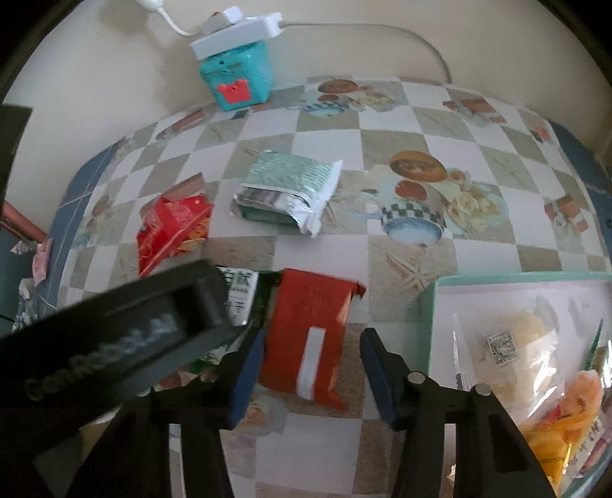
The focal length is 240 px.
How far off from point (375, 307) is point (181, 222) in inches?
5.59

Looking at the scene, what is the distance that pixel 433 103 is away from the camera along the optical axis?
211mm

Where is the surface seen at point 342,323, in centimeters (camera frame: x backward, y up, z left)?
(-12.2, -2.9, -1.7)

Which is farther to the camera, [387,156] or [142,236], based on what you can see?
[387,156]

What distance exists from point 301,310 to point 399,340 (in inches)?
2.56

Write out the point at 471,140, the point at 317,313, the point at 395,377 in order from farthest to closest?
the point at 471,140 > the point at 317,313 > the point at 395,377

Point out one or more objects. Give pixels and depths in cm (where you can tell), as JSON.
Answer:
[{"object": "white power strip", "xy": [237, 32]}, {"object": "green-rimmed bin", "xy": [428, 306], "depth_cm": 11.7}, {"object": "red pouch", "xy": [310, 337], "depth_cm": 12.0}]

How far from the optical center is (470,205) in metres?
0.158

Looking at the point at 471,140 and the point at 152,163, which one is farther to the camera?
the point at 152,163

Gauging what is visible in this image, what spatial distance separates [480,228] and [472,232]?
0.011 metres

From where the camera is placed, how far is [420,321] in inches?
5.31

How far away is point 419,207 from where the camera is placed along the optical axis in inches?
6.46

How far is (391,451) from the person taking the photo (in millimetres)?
109

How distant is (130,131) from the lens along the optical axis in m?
0.322

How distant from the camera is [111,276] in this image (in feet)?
0.634

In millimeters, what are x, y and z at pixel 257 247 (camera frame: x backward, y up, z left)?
(-173, 17, 39)

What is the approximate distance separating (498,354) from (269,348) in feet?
0.396

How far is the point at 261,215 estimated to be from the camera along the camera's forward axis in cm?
16.7
